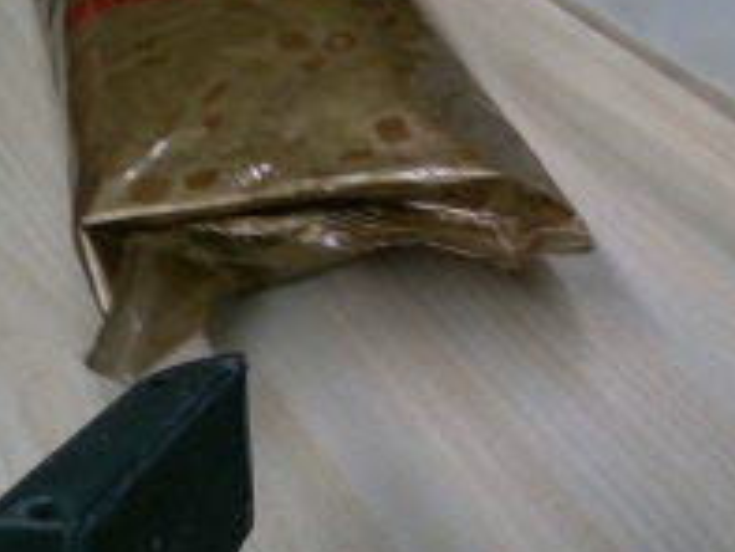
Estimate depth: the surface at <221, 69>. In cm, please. 16.2 centimetres.
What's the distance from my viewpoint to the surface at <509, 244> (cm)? 14.2 centimetres.
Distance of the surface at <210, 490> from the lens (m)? 0.083 metres.
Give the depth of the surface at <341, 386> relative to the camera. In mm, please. 149 millimetres.
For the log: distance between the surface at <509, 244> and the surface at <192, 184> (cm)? 5.6 centimetres.
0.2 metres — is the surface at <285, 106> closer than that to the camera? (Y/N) Y.
